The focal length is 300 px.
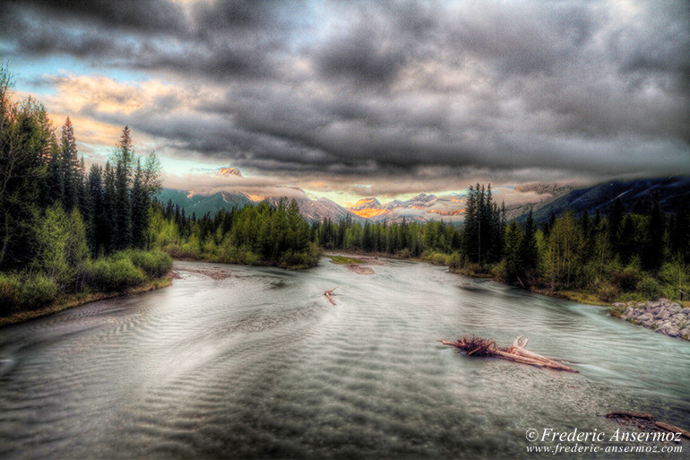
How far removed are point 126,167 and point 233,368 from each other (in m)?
48.0

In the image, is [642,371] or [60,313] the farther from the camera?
[60,313]

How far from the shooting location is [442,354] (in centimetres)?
1650

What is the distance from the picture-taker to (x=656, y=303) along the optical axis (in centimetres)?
3177

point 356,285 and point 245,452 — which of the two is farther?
point 356,285

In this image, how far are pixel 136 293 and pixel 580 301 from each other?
186 ft

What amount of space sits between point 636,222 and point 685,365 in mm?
84808

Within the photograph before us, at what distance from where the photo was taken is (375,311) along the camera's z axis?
28969mm

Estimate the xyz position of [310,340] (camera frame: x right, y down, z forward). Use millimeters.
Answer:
(-2176, 6952, 19109)

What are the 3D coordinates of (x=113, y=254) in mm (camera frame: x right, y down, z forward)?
(-31659, 3307, 41406)

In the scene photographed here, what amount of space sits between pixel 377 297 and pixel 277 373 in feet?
83.4

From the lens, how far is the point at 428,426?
371 inches

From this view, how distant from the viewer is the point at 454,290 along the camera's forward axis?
4678cm

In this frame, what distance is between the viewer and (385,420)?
31.7 ft

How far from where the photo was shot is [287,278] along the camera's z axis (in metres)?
55.2

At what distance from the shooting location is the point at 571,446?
8.75 metres

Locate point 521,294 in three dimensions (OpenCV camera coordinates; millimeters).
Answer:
(27109, 9883, 46406)

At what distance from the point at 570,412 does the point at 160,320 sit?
83.1ft

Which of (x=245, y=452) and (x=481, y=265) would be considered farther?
(x=481, y=265)

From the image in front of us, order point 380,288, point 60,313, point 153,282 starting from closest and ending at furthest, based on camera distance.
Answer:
point 60,313
point 153,282
point 380,288

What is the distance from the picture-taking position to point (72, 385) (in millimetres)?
12203

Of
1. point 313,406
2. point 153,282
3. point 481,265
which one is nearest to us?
point 313,406

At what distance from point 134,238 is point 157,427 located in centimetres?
4826
